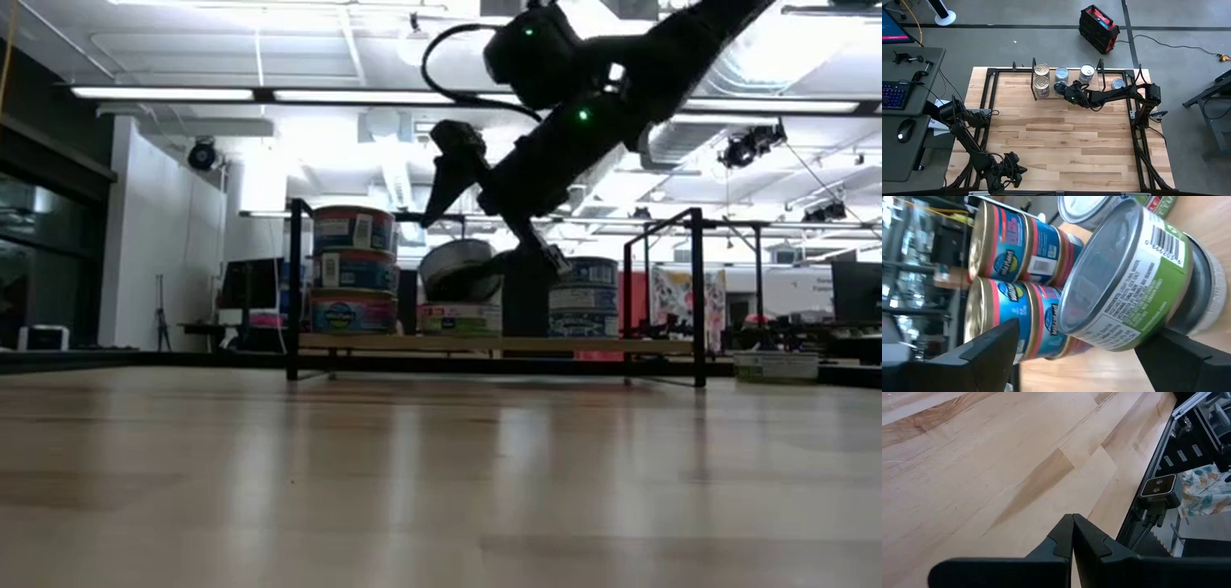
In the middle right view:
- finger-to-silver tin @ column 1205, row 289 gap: 8 centimetres
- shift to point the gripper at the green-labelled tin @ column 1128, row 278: Right: 2 centimetres; up: 4 centimetres
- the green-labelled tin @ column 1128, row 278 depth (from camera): 7 centimetres
